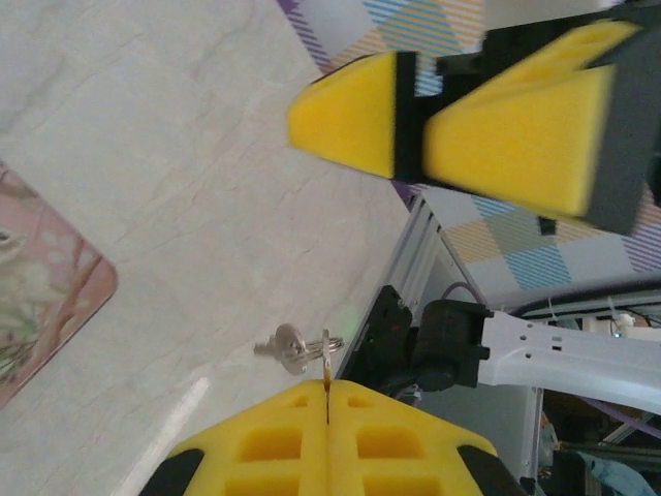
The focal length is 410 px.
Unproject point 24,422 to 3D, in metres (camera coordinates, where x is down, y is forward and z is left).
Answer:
(0.110, 0.255, 0.191)

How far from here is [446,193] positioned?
691 mm

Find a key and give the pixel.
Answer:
(328, 362)

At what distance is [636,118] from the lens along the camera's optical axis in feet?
0.318

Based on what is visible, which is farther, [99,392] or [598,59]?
[99,392]

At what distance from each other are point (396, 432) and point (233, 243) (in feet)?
1.147

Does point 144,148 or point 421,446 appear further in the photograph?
point 144,148

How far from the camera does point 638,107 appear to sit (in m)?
0.096

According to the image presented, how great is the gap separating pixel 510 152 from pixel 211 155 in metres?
0.355

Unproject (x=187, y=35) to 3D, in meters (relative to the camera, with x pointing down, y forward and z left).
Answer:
(-0.221, 0.416, 0.142)

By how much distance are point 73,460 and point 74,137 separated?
0.770ft

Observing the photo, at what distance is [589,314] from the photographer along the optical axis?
0.710 meters

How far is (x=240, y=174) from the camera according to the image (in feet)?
1.402

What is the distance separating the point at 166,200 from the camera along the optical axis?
36.0cm

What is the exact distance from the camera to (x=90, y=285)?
8.72 inches

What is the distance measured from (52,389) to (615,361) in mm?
447

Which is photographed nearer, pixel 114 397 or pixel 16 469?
pixel 16 469

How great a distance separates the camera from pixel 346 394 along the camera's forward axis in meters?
0.081
